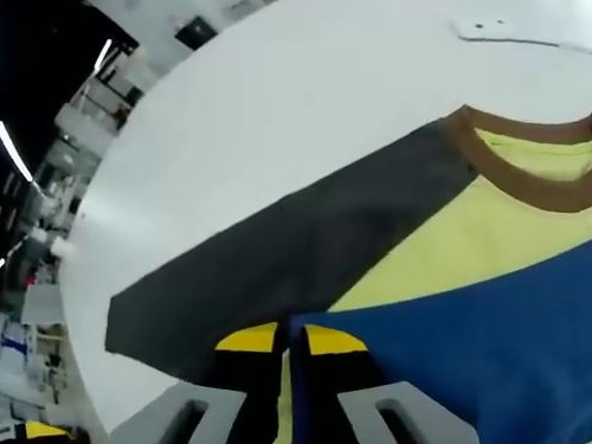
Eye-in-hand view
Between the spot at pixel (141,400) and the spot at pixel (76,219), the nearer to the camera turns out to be the spot at pixel (141,400).
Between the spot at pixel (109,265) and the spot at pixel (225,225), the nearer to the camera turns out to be the spot at pixel (225,225).
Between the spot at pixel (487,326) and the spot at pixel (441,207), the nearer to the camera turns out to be the spot at pixel (487,326).
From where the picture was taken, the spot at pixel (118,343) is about 0.243 meters away.
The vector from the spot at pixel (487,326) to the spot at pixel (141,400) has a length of 0.310 meters.
